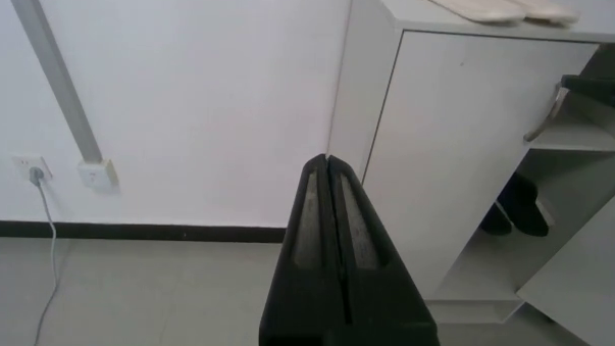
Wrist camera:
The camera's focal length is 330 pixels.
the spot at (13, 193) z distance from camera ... 26.0 in
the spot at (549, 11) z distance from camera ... 12.3 in
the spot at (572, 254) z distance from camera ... 21.6 in
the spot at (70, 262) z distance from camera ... 27.9 in
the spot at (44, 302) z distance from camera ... 25.6 in
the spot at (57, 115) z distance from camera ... 22.2 in
